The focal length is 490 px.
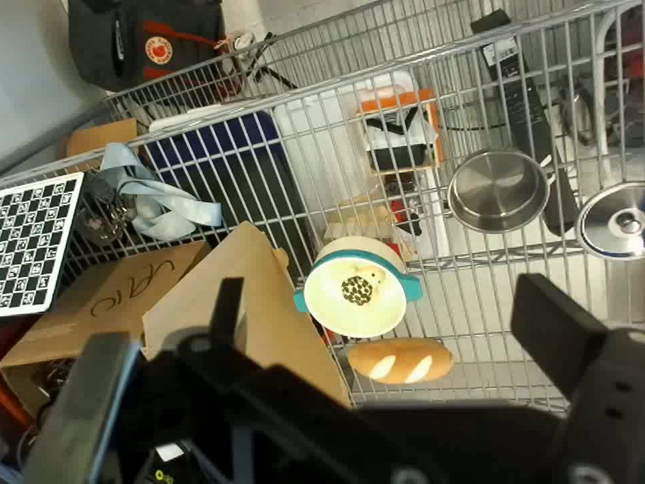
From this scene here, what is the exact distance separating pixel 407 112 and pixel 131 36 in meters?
0.752

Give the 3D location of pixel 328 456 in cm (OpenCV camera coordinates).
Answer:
(0.1, 3.2, 7.3)

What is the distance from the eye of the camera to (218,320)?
124 mm

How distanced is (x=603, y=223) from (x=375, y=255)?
250mm

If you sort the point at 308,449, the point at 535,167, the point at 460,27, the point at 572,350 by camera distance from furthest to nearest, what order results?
1. the point at 460,27
2. the point at 535,167
3. the point at 572,350
4. the point at 308,449

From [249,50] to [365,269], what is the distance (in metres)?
0.794

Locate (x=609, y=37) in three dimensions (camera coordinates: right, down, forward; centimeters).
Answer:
(49.0, -34.9, 87.6)

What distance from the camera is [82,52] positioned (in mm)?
1223

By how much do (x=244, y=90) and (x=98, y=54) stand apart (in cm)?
38.2

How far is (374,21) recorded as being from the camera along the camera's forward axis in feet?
3.684

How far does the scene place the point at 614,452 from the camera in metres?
0.076

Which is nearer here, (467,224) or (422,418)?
(422,418)

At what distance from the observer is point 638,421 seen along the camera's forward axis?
0.086m

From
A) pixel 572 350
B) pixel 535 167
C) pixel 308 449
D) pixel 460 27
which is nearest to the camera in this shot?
pixel 308 449

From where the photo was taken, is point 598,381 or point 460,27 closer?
point 598,381

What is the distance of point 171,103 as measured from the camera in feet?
4.330

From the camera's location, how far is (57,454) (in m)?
0.077

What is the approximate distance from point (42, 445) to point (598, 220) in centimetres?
59.8

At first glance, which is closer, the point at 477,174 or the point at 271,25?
the point at 477,174

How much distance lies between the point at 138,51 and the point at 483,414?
1347mm

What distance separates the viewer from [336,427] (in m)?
0.079

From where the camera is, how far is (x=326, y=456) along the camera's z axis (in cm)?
7.3

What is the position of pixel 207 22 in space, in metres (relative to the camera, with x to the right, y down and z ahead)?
(-0.288, -0.550, 1.223)
